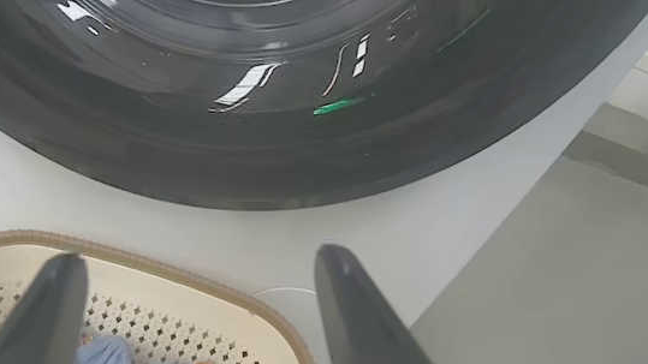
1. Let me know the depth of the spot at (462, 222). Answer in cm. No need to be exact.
50 centimeters
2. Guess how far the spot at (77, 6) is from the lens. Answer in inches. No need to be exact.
15 inches
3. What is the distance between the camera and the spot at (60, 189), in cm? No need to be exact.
45 centimeters
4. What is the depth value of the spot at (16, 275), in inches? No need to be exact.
18 inches
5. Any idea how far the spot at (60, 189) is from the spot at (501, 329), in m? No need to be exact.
0.64 meters
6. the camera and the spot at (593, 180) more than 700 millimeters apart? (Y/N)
Y
